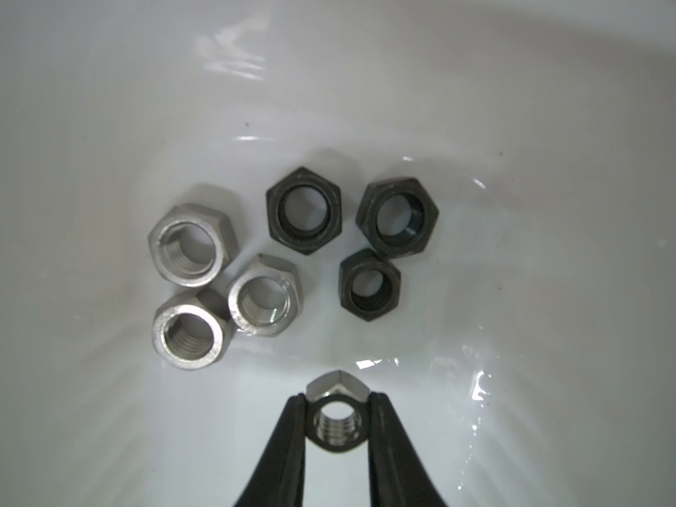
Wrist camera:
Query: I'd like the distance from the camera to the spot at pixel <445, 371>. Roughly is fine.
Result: 0.12 m
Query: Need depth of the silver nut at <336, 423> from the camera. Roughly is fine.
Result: 0.09 m
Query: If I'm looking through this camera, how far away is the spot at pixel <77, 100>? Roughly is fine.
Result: 0.08 m
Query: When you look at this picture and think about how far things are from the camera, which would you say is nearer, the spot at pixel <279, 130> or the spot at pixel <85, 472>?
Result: the spot at pixel <279, 130>
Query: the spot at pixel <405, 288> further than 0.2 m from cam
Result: no
